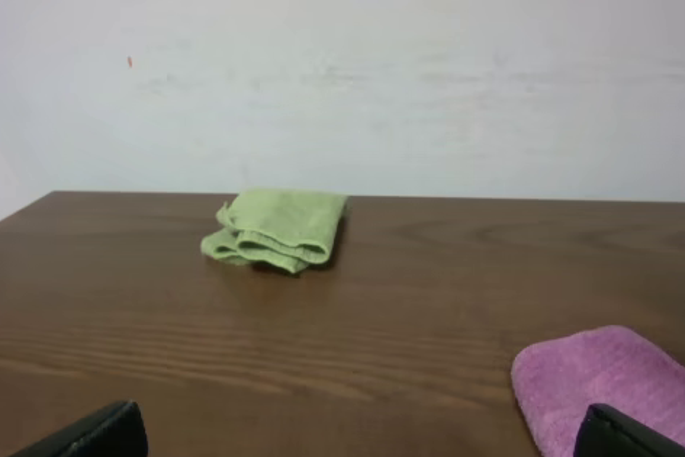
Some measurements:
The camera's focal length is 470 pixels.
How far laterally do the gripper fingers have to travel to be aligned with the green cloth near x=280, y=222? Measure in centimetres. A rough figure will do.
I'd say 8 centimetres to the left.
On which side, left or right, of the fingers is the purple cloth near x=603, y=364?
I'd say right.
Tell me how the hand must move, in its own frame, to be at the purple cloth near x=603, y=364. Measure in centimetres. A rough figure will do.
It's 17 centimetres to the right, 14 centimetres down and 19 centimetres forward in the gripper's frame.
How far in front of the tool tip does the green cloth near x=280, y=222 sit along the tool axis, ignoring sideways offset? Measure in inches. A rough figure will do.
Something like 15 inches.
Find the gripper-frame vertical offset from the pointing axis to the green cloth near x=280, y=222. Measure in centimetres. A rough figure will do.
The up/down offset of the green cloth near x=280, y=222 from the tool axis, in the gripper's own frame, is 10 centimetres down.
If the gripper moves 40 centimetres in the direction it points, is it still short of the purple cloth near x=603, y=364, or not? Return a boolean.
false
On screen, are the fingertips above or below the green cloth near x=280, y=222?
In the picture, the fingertips are below the green cloth near x=280, y=222.
